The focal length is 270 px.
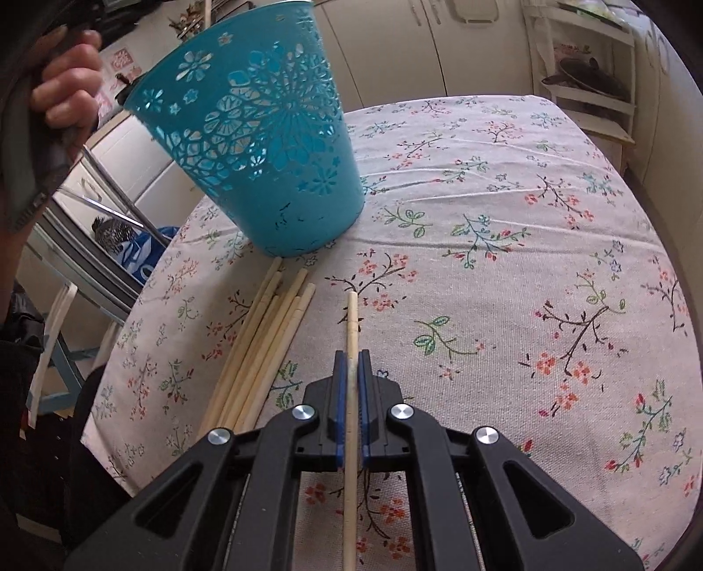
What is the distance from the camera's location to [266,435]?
6.4 cm

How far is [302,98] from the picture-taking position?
0.367 ft

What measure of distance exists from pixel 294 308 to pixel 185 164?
4.42 inches

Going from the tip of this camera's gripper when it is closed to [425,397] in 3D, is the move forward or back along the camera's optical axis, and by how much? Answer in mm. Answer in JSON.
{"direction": "back", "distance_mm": 19}

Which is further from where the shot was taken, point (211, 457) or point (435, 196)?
point (435, 196)

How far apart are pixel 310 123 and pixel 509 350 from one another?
15.2cm

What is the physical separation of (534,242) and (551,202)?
1.79 inches

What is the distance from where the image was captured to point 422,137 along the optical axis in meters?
0.236

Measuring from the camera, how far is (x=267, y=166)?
129 mm

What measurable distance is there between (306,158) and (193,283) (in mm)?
161

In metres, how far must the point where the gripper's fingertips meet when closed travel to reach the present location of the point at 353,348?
0.010

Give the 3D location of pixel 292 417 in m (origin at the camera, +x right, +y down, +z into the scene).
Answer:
(-0.018, 0.036, 0.073)

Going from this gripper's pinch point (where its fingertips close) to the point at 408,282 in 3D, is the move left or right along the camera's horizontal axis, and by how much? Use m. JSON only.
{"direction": "right", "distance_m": 0.029}

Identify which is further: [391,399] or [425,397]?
[425,397]

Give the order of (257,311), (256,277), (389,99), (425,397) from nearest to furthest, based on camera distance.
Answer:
(425,397) < (257,311) < (256,277) < (389,99)

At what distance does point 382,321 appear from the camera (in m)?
0.140

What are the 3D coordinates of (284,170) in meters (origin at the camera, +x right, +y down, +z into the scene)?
(-0.038, -0.069, 0.135)

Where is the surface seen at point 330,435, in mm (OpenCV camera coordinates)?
(-7, 41, 71)

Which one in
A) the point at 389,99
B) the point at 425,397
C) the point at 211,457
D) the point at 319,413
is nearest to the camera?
the point at 211,457

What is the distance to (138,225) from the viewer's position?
1.832 feet

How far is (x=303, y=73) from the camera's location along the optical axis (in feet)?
0.338

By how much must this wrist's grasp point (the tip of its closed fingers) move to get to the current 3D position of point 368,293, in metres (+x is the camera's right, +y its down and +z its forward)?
(0.007, -0.037, 0.023)

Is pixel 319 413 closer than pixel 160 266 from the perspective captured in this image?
Yes

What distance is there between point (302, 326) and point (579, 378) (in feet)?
0.490

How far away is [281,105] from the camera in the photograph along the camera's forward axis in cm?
10.7

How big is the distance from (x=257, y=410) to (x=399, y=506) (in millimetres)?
87

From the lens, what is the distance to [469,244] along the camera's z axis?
0.148m
